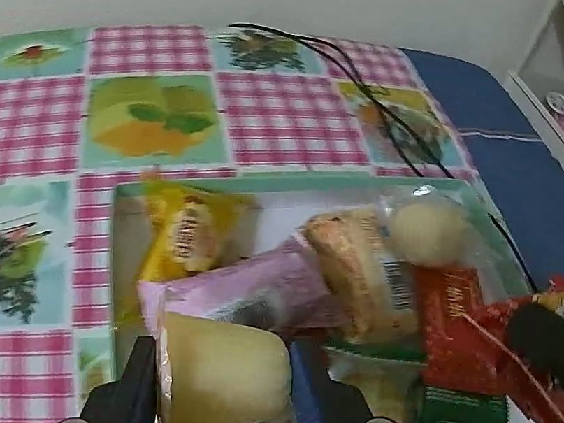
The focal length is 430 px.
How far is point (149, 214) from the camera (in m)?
0.275
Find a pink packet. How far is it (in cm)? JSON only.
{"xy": [275, 290], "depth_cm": 20.5}
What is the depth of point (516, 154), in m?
0.420
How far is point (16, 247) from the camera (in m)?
0.275
